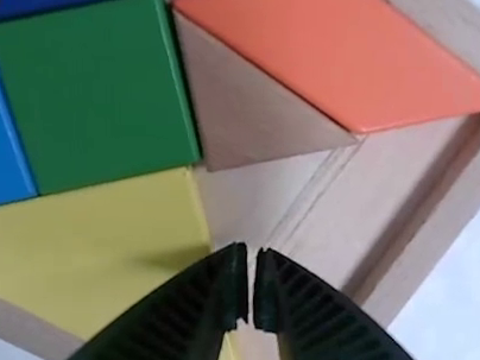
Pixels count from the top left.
the green square grip opening:
36 millimetres
